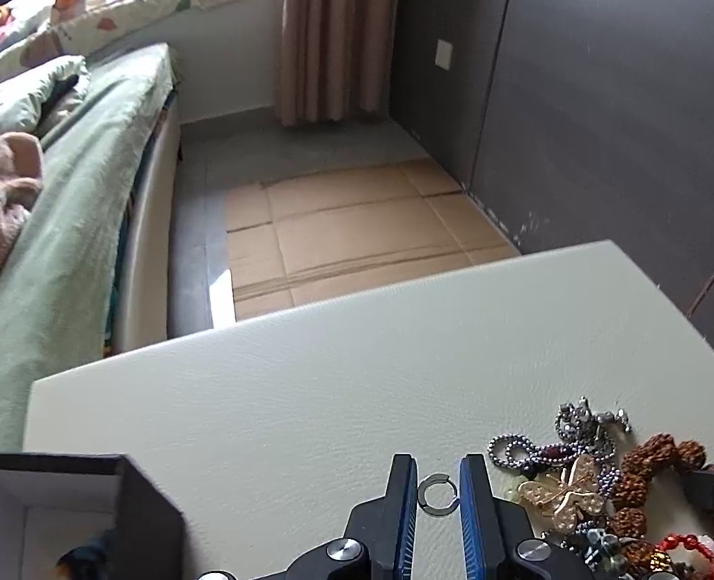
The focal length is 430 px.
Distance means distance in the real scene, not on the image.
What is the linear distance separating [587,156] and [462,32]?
589mm

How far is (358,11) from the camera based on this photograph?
1281mm

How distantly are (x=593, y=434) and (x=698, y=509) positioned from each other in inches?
2.97

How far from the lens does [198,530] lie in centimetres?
15.8

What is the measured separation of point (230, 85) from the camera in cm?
144.6

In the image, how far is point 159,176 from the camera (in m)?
0.884

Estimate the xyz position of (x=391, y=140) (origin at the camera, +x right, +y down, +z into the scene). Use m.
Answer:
(0.107, -0.541, 1.484)

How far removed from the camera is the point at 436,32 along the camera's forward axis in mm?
1166

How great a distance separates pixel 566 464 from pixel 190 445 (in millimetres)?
181

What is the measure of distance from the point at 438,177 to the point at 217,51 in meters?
0.937

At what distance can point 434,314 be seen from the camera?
0.816 ft

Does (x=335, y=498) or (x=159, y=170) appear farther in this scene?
(x=159, y=170)

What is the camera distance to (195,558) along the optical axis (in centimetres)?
14.8

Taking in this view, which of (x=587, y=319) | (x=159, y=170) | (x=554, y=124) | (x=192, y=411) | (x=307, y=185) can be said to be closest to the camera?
(x=192, y=411)

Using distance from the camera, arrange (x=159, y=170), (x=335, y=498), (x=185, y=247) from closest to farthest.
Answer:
1. (x=335, y=498)
2. (x=159, y=170)
3. (x=185, y=247)

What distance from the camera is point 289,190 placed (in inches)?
48.50

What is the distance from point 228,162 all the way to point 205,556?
4.621ft

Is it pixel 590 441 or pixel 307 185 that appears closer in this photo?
pixel 590 441

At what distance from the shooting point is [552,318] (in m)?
0.244

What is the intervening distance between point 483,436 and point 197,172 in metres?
1.388

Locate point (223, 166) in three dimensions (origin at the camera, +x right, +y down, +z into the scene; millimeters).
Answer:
(-457, -422, 1365)

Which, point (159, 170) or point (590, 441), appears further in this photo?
point (159, 170)

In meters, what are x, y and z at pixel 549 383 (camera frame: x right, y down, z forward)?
(0.103, 0.049, 0.210)
